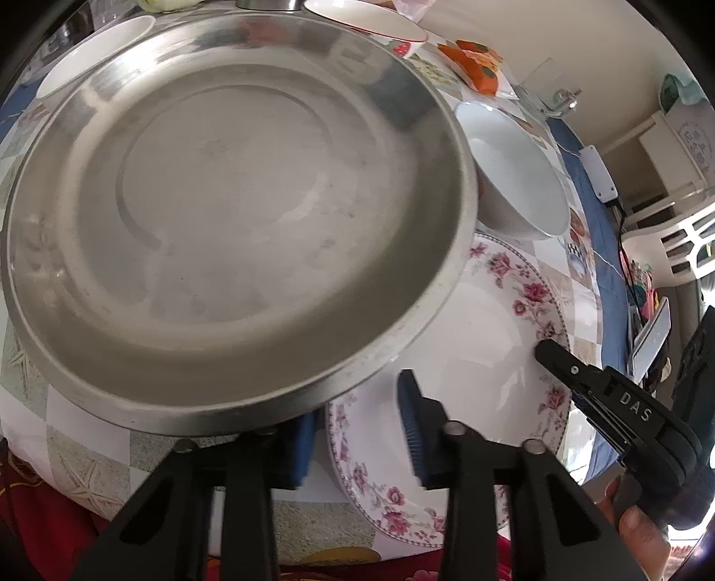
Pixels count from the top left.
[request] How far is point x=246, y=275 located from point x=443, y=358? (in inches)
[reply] 4.4 inches or so.
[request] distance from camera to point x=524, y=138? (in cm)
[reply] It's 16.6 centimetres away.
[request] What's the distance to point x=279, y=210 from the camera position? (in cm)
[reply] The camera is 11.3 centimetres from point x=279, y=210.
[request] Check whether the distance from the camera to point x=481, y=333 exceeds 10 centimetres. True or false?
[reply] true
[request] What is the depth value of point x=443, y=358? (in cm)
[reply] That's 14.9 centimetres.
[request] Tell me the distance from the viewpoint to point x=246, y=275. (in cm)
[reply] That's 10.3 centimetres.
